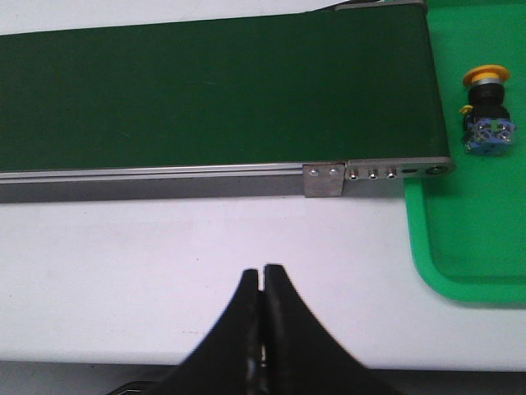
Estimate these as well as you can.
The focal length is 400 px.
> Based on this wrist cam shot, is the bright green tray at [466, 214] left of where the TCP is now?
No
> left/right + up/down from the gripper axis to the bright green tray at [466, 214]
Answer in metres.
Right by 0.173 m, down by 0.074 m
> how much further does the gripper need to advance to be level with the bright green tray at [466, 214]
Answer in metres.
0.225 m
